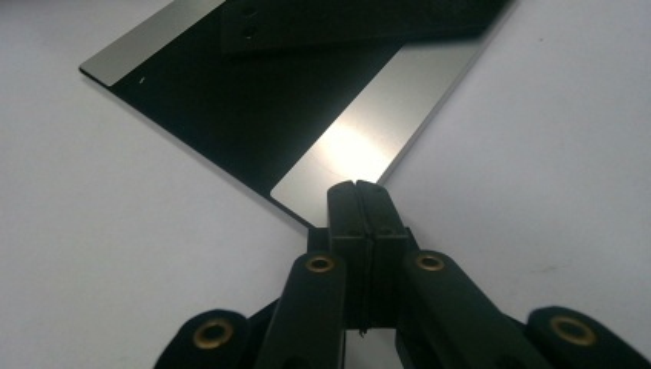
(1) Work out how far pixel (82, 266) is from the camera's viewpoint.
(1) 607 mm
(2) 201 mm
(3) 116 mm
(4) 350 mm
Solution: 3
(2) Give me the direct distance from pixel (407, 83) to the silver strip seen at (369, 131).
(1) 46 mm
(2) 70 mm
(3) 105 mm
(4) 31 mm
Solution: 4
(3) The silver strip seen at (369, 131) — depth?
(1) 19 mm
(2) 133 mm
(3) 70 mm
(4) 37 mm
Solution: 2
(4) pixel (290, 154) or pixel (171, 96) nearer to camera
(1) pixel (171, 96)
(2) pixel (290, 154)
Solution: 2
(5) depth from camera for pixel (407, 83)
(1) 38 mm
(2) 145 mm
(3) 20 mm
(4) 74 mm
Solution: 2
(6) Let me know the depth of pixel (31, 329).
(1) 228 mm
(2) 107 mm
Solution: 2
(7) Could you work out the distance between pixel (582, 232) and pixel (171, 96)?
(1) 116 mm
(2) 170 mm
(3) 251 mm
Solution: 2
(8) Report the depth value at pixel (582, 232).
(1) 172 mm
(2) 108 mm
(3) 436 mm
(4) 274 mm
Solution: 2
